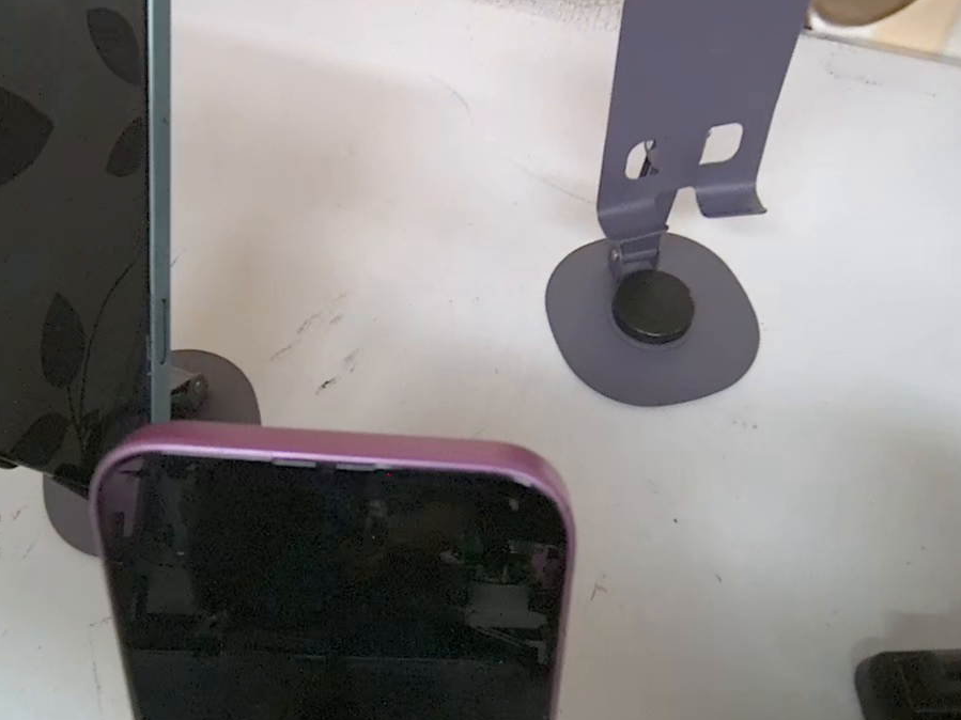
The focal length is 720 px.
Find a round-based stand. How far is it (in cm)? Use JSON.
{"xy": [616, 319], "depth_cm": 29.5}
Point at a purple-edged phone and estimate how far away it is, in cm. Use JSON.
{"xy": [338, 578], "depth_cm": 10.8}
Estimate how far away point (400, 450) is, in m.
0.101
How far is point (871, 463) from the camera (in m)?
0.265
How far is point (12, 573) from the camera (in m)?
0.258
